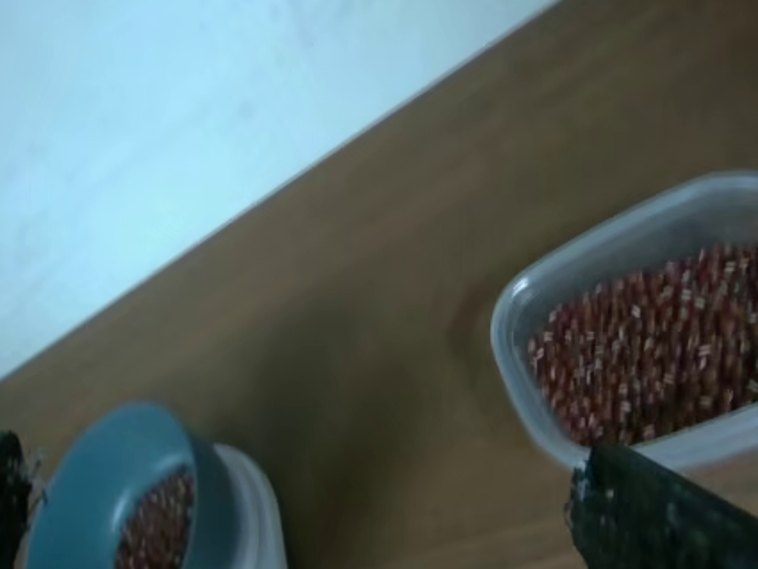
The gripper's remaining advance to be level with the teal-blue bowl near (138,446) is 269 mm.
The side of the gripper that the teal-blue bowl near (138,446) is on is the left.
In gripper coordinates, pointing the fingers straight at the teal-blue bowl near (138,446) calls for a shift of 133 mm left and 250 mm down.
